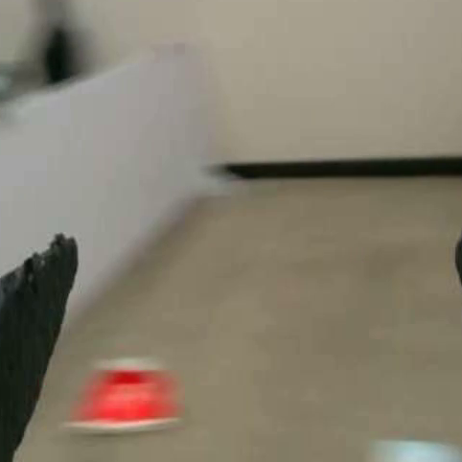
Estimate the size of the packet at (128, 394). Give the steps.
Real size ≈ 18.5 cm
Opposite edges: (80, 394), (178, 394)
Apparent size = 178 − 80 = 98 px
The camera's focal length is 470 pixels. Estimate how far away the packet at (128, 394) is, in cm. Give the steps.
Distance = focal length × real size ÷ apparent size = 470 × 18.5 ÷ 98 = 88.7 cm
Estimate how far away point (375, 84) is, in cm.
147.9
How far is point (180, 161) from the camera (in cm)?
162.6
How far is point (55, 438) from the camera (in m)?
0.872
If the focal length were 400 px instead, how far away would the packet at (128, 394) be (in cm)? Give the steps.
Distance = focal length × real size ÷ apparent size = 400 × 18.5 ÷ 98 = 75.5 cm
